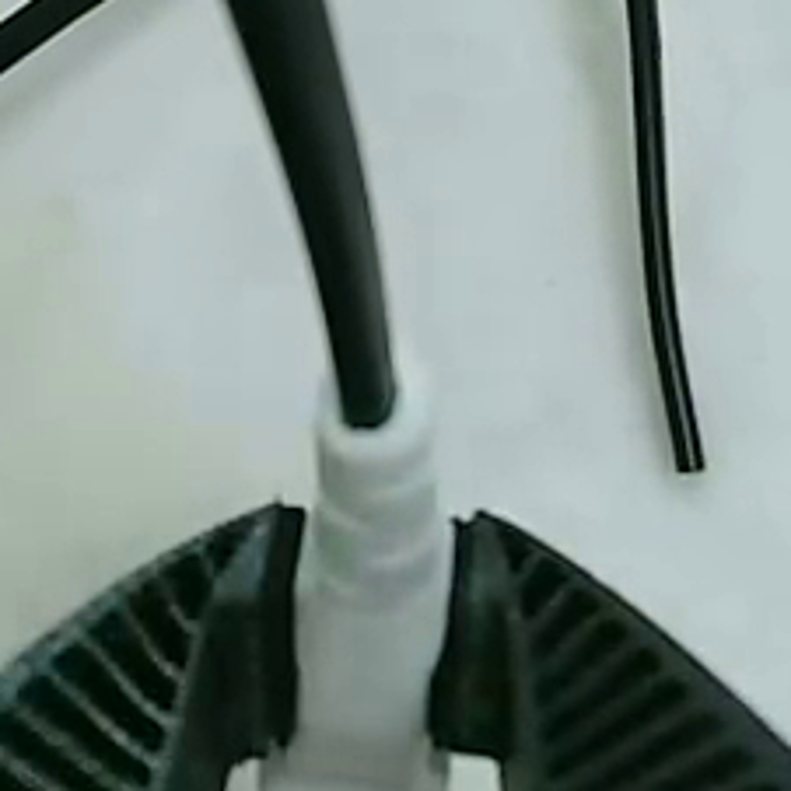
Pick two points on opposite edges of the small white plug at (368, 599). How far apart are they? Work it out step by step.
Real span: about 1.2 cm
Endpoints: (294, 597), (444, 602)
Apparent span = sqrt((444 - 294)^2 + (602 - 597)^2) = 150 px
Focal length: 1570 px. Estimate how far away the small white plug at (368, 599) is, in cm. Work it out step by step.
Depth = focal length * real span / apparent span = 1570 * 1.2 / 150 = 12.6 cm
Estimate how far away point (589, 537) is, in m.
0.181
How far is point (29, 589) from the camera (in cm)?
19.7
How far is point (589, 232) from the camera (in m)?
0.190
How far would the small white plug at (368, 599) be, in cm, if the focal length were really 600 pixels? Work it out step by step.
Depth = focal length * real span / apparent span = 600 * 1.2 / 150 = 4.8 cm
